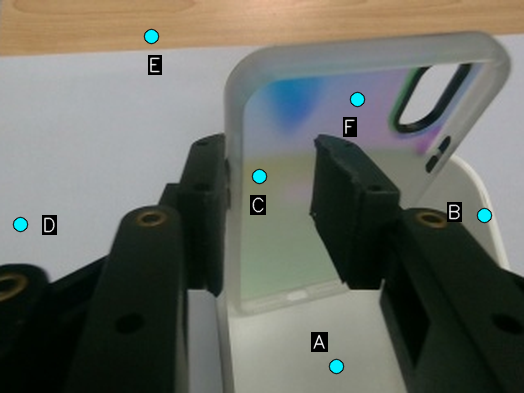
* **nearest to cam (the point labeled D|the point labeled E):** the point labeled D
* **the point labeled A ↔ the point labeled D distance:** 19.2 cm
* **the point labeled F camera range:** 9.8 cm
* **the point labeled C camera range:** 11.4 cm
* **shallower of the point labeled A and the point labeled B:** the point labeled B
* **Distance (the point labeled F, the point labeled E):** 22.3 cm
